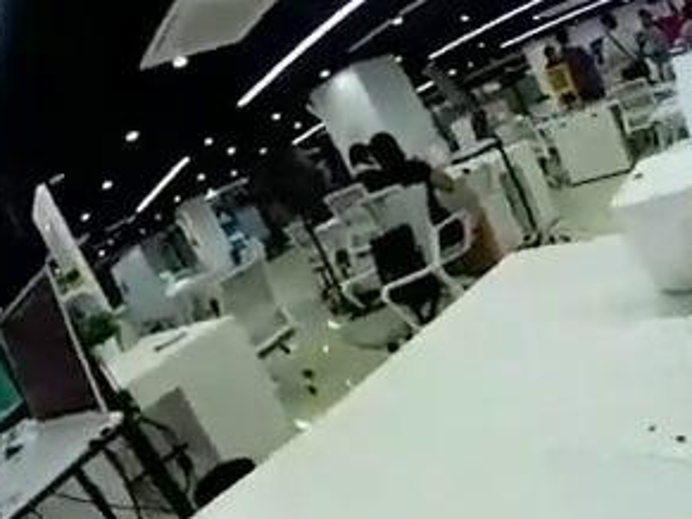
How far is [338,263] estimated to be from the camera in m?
4.804

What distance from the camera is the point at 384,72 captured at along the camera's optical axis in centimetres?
592.5

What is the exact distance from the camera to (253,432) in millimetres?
2033

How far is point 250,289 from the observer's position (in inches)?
114.71

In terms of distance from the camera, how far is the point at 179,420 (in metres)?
1.862

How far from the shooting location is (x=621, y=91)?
4.495 metres

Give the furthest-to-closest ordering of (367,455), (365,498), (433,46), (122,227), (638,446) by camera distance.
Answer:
(433,46) → (122,227) → (367,455) → (365,498) → (638,446)

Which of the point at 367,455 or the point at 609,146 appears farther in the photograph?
the point at 609,146

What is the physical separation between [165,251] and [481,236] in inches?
122.92

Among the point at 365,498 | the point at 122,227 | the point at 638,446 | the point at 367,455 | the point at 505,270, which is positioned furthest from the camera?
the point at 122,227

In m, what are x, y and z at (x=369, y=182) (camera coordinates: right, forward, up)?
(0.176, 3.532, 0.550)

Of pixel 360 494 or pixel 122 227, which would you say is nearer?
pixel 360 494

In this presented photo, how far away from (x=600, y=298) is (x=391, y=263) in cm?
164.3

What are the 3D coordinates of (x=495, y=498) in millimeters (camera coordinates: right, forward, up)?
(137, 384, -197)

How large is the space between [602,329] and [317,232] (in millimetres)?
4168

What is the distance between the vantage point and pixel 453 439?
1.660 feet

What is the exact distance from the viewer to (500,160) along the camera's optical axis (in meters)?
3.685

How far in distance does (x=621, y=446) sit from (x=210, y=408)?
1.825 meters

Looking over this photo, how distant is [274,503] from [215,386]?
1528 mm

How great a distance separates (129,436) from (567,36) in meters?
6.822

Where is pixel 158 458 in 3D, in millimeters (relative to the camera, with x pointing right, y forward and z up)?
(-337, 807, -355)

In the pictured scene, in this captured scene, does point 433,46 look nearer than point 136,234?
No

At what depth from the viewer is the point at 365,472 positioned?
516 mm
